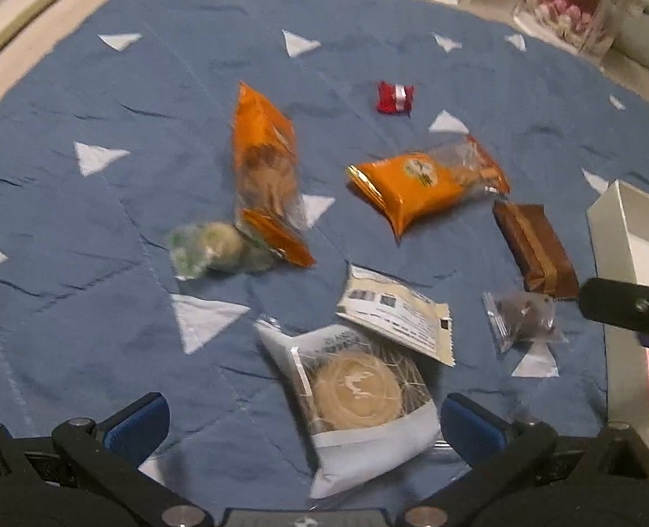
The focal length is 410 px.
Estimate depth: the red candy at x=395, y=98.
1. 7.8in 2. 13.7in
2.
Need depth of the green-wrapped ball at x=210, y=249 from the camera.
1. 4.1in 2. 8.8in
2.
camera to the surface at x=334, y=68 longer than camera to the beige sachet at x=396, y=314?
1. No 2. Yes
2.
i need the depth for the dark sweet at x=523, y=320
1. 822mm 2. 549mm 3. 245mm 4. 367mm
3.
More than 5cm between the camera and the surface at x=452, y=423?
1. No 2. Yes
2.
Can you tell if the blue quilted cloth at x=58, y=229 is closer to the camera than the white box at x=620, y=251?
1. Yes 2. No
1.
